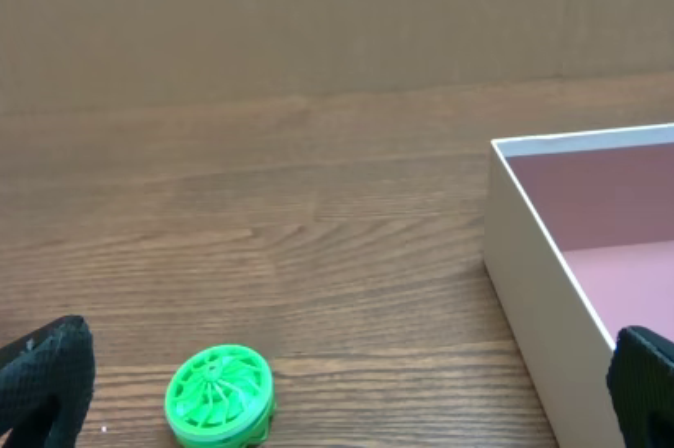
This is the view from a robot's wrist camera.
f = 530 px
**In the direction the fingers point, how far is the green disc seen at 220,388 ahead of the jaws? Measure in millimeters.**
approximately 106 millimeters

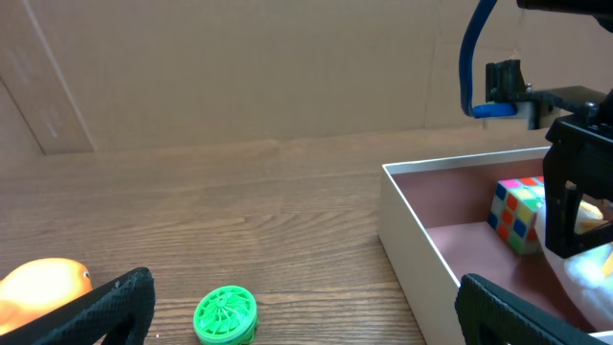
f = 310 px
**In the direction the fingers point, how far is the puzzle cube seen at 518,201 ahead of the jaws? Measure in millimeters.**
approximately 190 millimeters

